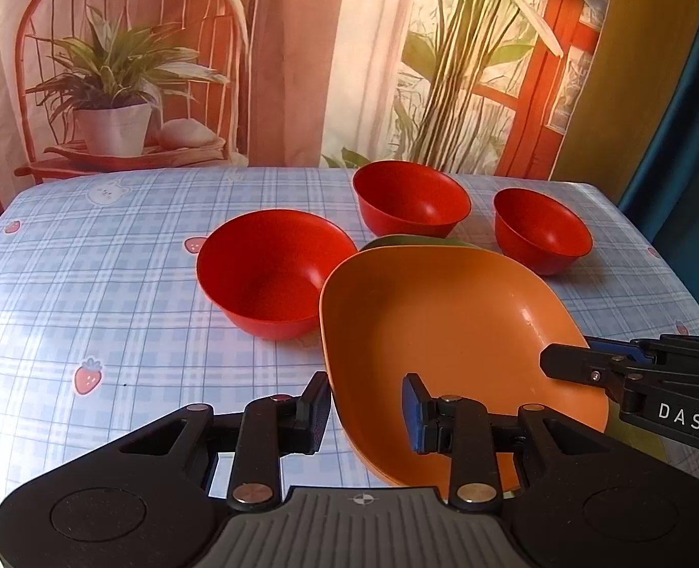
Question: Need depth of the point at (689, 247) from the camera. (in mm) Number only.
Answer: 432

Question: I'd like the distance from the camera to the point at (80, 351). (in mm) Number only.
Answer: 240

Question: how far between the point at (689, 247) and the point at (452, 115)
(in mm) Number only.
Answer: 444

Question: I want to know how far the point at (571, 36) is from the camera. (in mm) Number only.
Answer: 374

Question: what is distance of the point at (496, 65) to the camera
(in mm) Number only.
Answer: 421

Question: I'd like the distance from the camera to the point at (103, 247). (in mm) Number only.
Answer: 318

Question: Going by depth from the camera, is the point at (452, 115) the nearer one relative to the point at (603, 424)?
Answer: no

Question: I'm wondering how far the point at (80, 351) is from the point at (603, 424). (in mm) Number only.
Answer: 341

